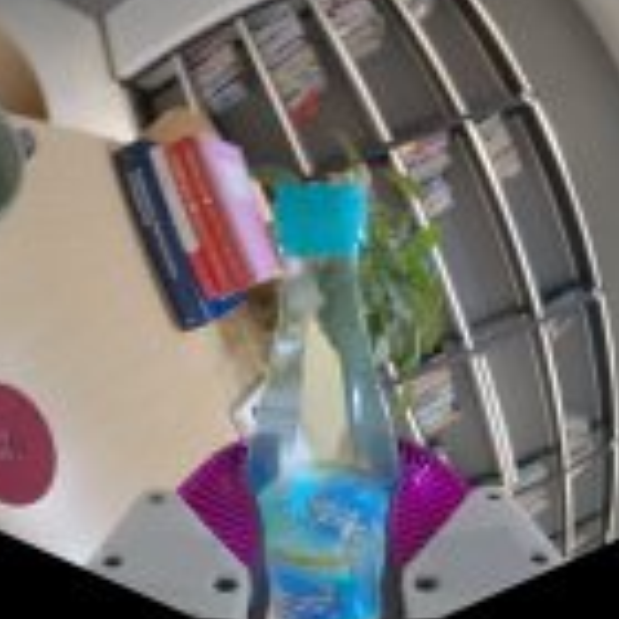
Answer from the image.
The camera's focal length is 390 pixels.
Q: For this image, determine the depth of the point at (183, 46). I need it in meters.
A: About 1.73 metres.
Q: Check if the point at (121, 404) is closer to camera than the point at (559, 546).
A: Yes.
Q: Out of the point at (444, 413) and the point at (285, 50), which one is the farther away?
A: The point at (444, 413).
Q: distance camera the point at (612, 413)
I need it in meters.
A: About 1.79 metres.
Q: how far away is the point at (453, 462) from the camera in this shot
I need it in meters.
A: About 2.29 metres.
Q: how far is the point at (612, 413) from the point at (444, 413) in real life
I need it in meters.
A: About 1.16 metres.
